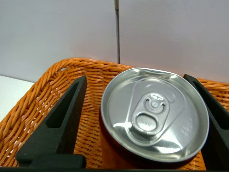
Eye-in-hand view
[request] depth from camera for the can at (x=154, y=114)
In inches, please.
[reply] 3.1 in
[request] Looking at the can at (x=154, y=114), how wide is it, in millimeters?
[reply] 54 mm
